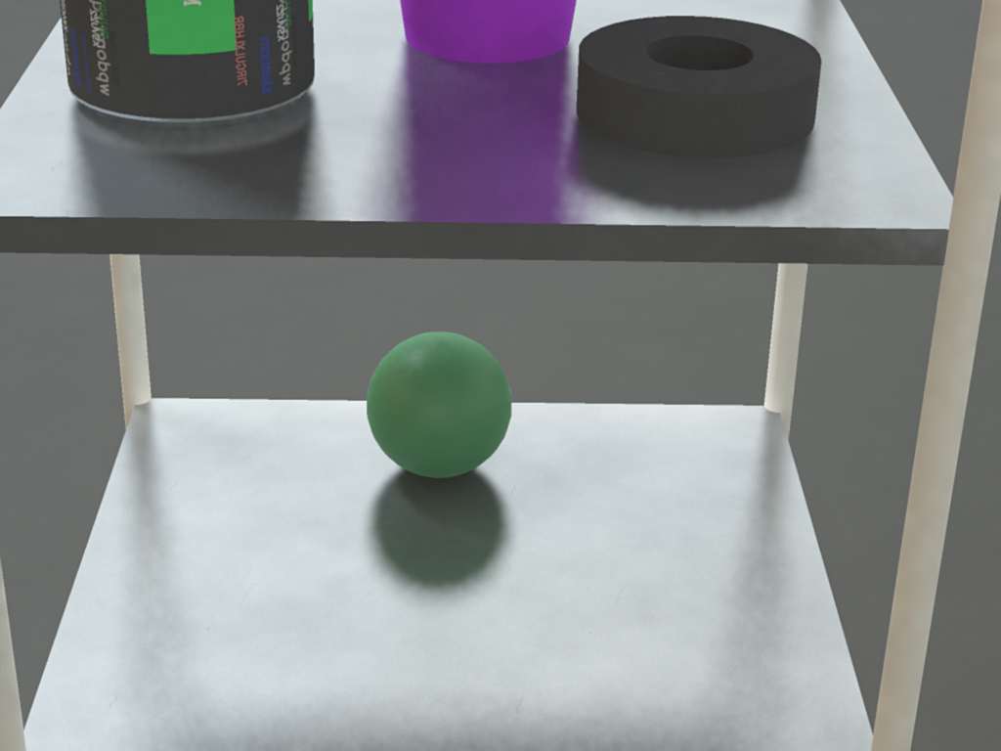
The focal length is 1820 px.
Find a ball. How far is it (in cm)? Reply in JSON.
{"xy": [439, 405], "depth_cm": 68.1}
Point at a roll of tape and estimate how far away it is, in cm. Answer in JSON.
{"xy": [697, 101], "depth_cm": 50.9}
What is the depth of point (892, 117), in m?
0.548
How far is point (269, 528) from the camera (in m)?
0.683
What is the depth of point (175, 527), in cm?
68.2
